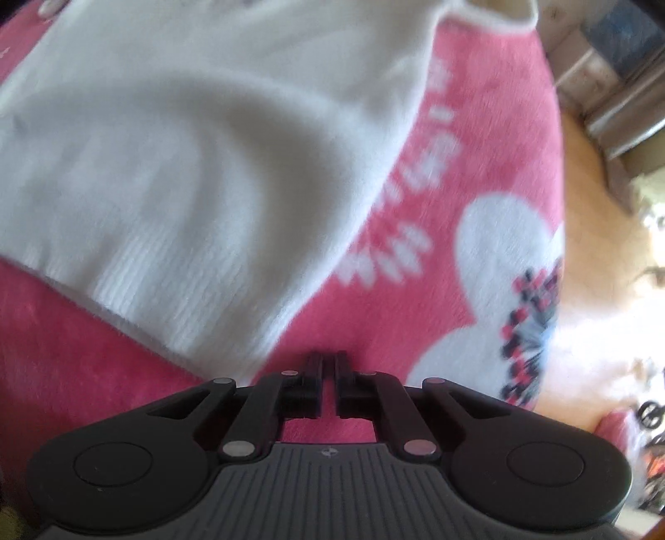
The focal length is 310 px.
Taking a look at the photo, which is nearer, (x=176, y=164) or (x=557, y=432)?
(x=557, y=432)

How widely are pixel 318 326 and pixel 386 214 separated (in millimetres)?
81

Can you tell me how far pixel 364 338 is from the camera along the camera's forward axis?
0.179 m

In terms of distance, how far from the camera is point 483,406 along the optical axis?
0.249ft

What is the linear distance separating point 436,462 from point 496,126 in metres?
0.261

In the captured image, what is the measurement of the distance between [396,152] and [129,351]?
21.7 cm

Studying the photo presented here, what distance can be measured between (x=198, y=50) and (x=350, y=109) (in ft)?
0.485

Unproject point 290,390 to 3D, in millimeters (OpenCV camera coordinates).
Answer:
(-12, 33, 93)

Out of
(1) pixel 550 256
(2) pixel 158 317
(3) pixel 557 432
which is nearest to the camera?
(3) pixel 557 432

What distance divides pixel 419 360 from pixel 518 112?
0.247 meters

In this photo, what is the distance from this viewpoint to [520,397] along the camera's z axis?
0.667 feet

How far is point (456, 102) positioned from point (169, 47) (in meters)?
0.255

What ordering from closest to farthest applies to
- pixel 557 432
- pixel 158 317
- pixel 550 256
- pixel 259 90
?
pixel 557 432 < pixel 158 317 < pixel 259 90 < pixel 550 256

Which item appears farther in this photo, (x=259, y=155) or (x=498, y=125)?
(x=498, y=125)

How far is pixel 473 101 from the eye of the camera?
0.212 meters

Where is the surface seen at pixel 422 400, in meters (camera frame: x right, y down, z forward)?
(0.028, 0.034, 0.085)

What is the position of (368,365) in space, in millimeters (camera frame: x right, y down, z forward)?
(22, 47, 178)

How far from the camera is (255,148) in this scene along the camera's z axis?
179mm

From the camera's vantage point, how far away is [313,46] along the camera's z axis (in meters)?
0.195

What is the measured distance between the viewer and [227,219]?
170mm

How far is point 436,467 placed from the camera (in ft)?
0.176

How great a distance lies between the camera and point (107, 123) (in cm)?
17.2
